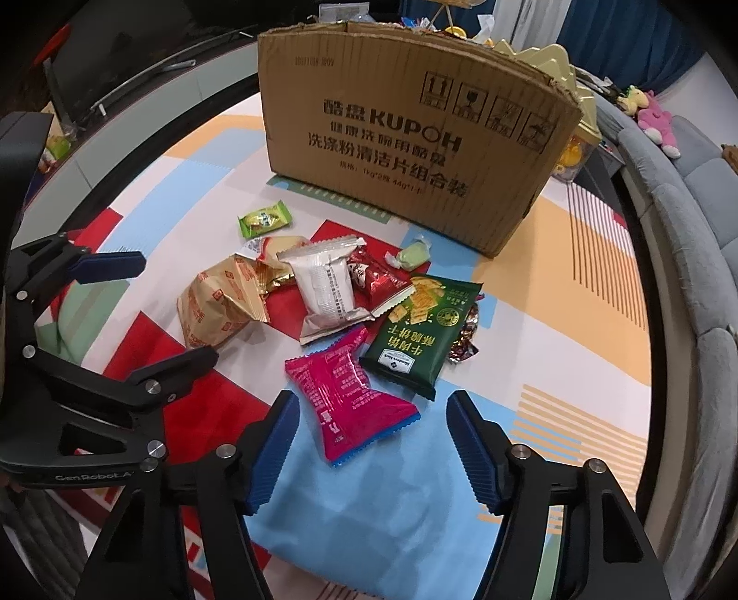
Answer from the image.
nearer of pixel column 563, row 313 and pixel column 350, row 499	Pixel column 350, row 499.
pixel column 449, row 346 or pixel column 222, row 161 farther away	Pixel column 222, row 161.
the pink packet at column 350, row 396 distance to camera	141 millimetres.
